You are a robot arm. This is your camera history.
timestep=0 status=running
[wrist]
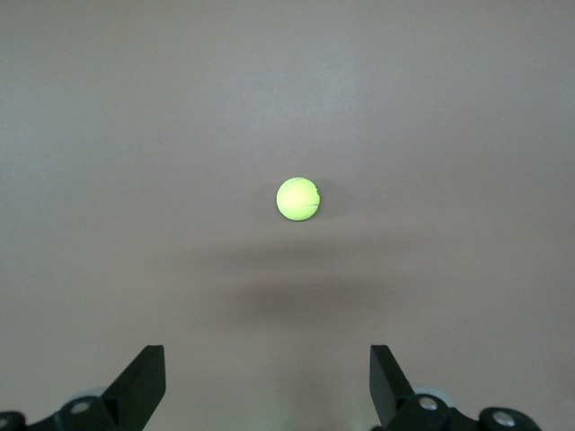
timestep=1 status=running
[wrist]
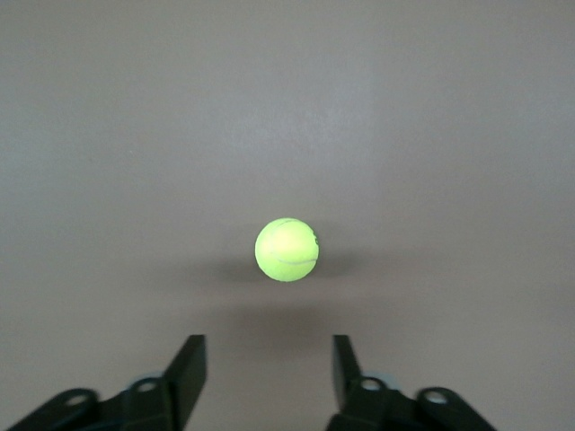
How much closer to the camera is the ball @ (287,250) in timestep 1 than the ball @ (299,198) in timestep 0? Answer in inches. 6.7 inches
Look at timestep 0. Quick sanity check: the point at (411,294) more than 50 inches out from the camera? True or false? false
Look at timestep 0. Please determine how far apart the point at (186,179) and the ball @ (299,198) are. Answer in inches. about 7.5 inches
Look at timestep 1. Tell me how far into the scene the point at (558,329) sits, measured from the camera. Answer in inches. about 15.8 inches
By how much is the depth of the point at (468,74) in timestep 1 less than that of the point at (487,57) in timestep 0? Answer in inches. 5.4 inches
